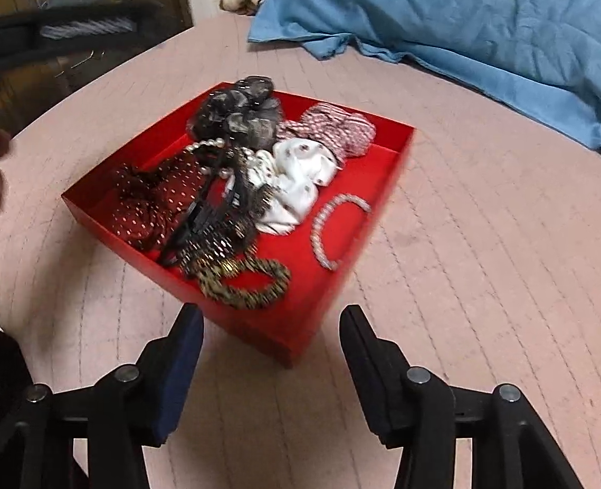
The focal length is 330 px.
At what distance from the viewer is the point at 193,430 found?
15.4 cm

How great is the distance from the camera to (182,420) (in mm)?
157

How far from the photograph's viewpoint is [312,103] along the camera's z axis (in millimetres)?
312

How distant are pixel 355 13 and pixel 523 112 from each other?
33.3cm

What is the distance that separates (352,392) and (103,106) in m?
0.543

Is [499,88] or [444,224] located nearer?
[444,224]

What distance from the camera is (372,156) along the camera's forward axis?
11.85 inches

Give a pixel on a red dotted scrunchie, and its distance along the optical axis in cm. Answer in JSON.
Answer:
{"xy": [150, 206], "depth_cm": 22.6}

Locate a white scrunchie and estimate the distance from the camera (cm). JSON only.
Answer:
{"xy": [297, 174], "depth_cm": 21.1}

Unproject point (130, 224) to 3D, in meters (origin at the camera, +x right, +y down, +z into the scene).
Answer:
(-0.126, -0.014, 0.216)

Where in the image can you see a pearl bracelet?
[337,227]

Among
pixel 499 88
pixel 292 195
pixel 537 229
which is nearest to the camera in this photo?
pixel 292 195

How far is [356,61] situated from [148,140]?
0.375 m

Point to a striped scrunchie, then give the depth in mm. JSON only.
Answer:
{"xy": [340, 127], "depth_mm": 291}

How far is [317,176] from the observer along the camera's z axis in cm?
24.0

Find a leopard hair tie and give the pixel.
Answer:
(250, 280)

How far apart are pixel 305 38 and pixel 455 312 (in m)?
0.506

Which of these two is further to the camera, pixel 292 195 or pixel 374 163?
pixel 374 163

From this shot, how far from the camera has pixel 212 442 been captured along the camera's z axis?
15.0 centimetres

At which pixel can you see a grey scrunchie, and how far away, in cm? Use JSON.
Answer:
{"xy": [239, 111], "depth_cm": 28.5}

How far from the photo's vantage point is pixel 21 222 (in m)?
0.262

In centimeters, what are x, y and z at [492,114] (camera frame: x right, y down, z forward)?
(27.1, -17.3, 36.6)

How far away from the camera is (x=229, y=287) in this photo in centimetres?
16.7
